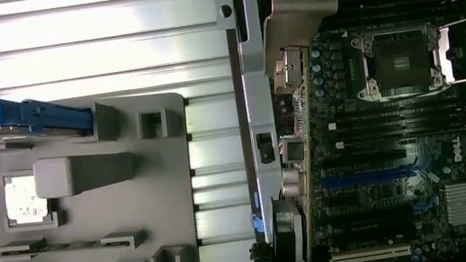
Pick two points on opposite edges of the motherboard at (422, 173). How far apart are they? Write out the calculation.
Real size ≈ 25.9 cm
Opposite edges: (407, 22), (432, 261)
Size in the image = sqrt((432 - 407)^2 + (261 - 22)^2) = 240 px
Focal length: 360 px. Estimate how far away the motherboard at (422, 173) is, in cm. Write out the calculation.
Distance = focal length * real size / size in the image = 360 * 25.9 / 240 = 38.9 cm
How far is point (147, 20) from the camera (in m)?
0.389
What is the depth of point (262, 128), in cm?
22.9
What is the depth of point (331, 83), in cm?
37.5
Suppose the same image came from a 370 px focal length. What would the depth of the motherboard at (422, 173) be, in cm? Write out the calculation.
Distance = focal length * real size / size in the image = 370 * 25.9 / 240 = 39.9 cm
